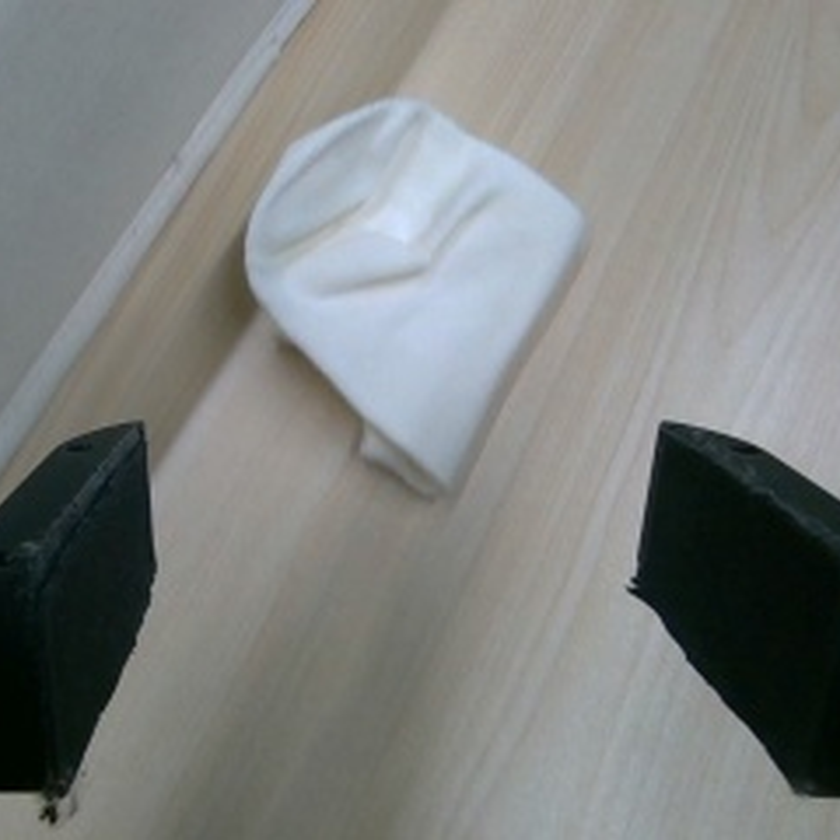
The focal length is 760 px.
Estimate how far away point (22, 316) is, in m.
0.181
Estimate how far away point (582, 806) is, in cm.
17.3
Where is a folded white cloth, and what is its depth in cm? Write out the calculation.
Location: (414, 278)
Opposite edges: (257, 210), (520, 348)
Size in pixels = sqrt((520 - 257)^2 + (348 - 210)^2) = 297 px
Physical size: about 7.7 cm
Depth = focal length * physical size / size in pixels = 760 * 7.7 / 297 = 19.7 cm
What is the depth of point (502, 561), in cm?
19.0
